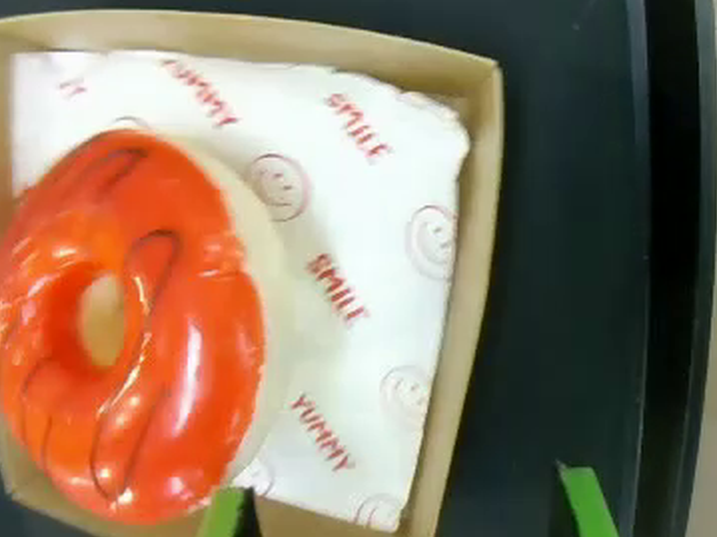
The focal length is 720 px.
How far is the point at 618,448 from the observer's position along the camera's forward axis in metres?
0.195

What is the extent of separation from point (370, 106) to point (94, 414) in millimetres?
96

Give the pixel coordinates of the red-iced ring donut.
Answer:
(128, 328)

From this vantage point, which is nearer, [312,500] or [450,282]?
[450,282]

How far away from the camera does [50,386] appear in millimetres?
157

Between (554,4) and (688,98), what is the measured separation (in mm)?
40

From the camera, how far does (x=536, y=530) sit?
0.208 m

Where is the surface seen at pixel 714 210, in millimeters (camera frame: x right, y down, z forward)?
(89, -15, 166)

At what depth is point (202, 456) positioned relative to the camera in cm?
14.9

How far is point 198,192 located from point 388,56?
5.5cm

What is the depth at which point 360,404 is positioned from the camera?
19.3cm

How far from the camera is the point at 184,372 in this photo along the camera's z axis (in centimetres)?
14.5

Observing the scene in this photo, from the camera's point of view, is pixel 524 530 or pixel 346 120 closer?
pixel 346 120

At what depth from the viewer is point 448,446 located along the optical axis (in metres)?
0.195

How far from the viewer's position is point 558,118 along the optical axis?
0.174 m

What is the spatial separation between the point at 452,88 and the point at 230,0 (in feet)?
0.209

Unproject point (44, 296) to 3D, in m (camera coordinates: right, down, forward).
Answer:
(-0.074, 0.006, 0.160)

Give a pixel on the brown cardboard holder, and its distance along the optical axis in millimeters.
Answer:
[456, 206], 175 millimeters

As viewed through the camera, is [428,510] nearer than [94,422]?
No
